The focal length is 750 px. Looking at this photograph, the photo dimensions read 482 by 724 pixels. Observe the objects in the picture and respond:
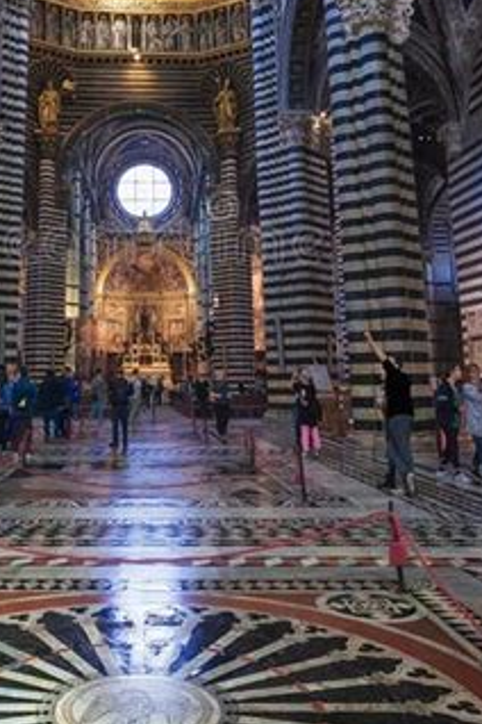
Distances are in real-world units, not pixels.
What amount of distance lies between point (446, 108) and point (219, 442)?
14280 millimetres

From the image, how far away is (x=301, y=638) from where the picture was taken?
178 inches

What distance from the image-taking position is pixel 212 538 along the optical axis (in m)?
7.01

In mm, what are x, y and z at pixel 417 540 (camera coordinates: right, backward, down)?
(1450, -7085, 1443)

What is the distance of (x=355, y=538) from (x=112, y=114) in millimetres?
35528

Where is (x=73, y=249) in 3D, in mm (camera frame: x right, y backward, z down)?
(-9867, -43228, -6683)

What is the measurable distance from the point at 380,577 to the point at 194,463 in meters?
7.49

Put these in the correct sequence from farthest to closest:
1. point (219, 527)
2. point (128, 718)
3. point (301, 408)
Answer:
point (301, 408), point (219, 527), point (128, 718)

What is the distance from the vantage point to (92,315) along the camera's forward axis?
1831 inches

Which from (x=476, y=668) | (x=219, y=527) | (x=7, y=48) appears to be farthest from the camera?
(x=7, y=48)

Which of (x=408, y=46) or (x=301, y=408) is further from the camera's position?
(x=408, y=46)

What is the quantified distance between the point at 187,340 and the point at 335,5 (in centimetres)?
3470

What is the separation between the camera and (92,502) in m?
8.90

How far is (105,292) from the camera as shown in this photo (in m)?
48.1

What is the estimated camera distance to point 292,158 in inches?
877

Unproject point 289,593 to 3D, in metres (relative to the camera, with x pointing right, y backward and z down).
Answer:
(0.28, -5.37, 1.45)

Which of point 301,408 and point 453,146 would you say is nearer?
point 301,408

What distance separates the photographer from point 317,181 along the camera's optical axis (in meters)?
22.2

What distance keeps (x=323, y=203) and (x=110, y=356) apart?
94.4 feet

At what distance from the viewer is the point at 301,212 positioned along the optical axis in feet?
71.8

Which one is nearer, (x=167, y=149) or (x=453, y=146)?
(x=453, y=146)

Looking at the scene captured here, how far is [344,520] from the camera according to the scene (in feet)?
26.2

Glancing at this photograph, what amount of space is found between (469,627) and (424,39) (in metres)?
22.2
